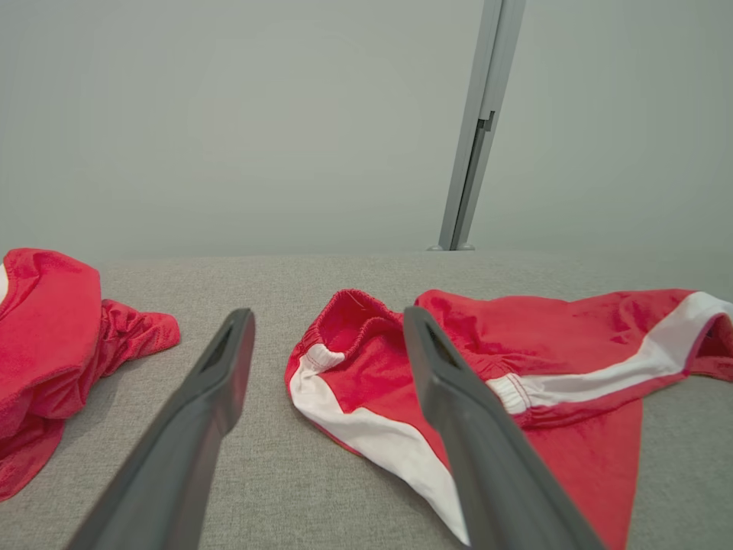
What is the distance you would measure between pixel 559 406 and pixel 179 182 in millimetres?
671

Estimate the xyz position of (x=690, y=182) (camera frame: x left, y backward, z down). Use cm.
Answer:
(-68.9, -83.1, -19.7)

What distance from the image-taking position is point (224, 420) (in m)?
0.08

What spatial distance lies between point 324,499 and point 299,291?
0.22 m

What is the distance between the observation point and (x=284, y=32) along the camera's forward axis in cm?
58.0

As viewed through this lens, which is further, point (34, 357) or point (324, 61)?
point (324, 61)

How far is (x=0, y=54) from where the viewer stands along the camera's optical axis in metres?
0.52

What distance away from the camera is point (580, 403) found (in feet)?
0.79

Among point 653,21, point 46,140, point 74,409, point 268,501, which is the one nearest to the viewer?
point 268,501

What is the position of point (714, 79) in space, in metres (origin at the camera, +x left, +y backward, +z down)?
(-0.650, -0.726, -0.365)

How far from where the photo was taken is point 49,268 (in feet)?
0.93

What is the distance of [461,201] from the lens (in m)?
0.79

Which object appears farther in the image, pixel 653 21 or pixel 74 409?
pixel 653 21

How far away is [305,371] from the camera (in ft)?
0.85

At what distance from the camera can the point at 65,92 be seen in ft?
1.84

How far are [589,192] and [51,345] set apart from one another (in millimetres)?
910

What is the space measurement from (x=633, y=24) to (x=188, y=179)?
0.81 m

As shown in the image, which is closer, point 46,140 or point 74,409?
point 74,409

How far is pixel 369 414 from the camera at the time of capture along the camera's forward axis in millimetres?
224

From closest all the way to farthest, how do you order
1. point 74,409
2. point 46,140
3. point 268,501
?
point 268,501
point 74,409
point 46,140

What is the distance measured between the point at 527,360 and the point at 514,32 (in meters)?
0.62

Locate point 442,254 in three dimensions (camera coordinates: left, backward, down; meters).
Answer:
(-0.096, -0.485, -0.025)

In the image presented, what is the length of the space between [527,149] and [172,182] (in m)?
0.67
